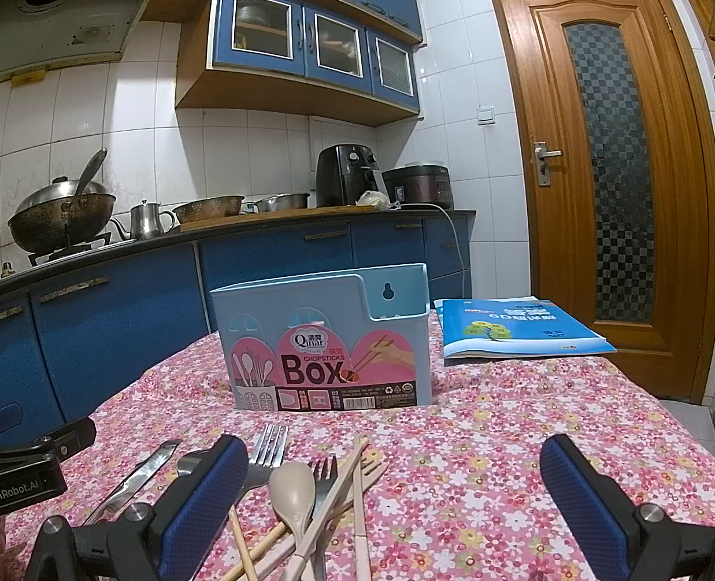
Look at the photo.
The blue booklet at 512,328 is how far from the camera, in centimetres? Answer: 42.3 centimetres
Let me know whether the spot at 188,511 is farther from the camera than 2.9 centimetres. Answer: yes
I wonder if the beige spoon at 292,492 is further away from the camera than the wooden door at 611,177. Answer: no
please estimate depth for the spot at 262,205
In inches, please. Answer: 48.1 inches
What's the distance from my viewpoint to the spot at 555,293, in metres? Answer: 1.275 metres
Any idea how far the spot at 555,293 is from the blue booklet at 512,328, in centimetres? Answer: 104.1 centimetres
